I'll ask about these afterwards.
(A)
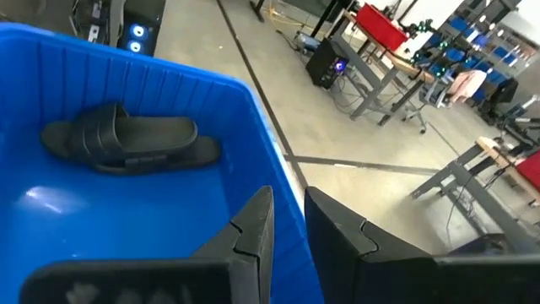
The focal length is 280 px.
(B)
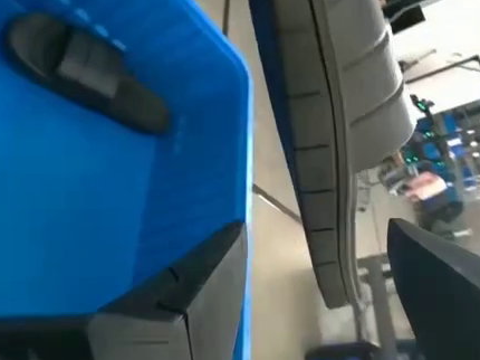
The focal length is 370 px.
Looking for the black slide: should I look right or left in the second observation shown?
left

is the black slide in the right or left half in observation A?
left

